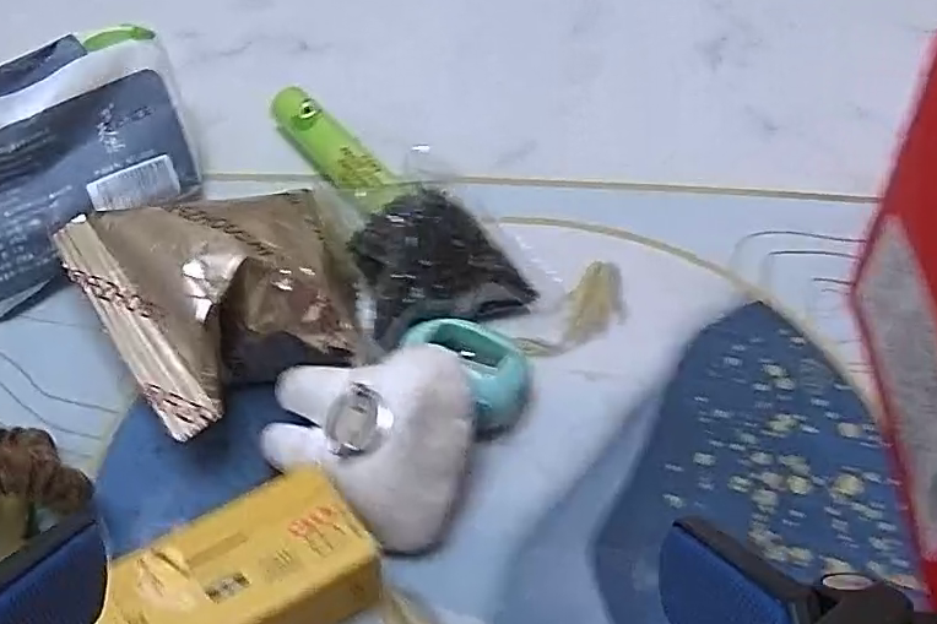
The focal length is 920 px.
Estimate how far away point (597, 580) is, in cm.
23.3
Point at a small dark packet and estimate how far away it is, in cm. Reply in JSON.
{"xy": [437, 253], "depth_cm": 28.1}
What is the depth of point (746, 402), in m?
0.266
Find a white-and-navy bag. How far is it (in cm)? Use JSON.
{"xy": [38, 183], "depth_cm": 30.5}
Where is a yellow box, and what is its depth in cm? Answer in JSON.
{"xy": [234, 614], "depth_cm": 20.0}
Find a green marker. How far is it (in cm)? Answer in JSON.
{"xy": [334, 140], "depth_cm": 33.2}
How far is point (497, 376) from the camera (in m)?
0.255
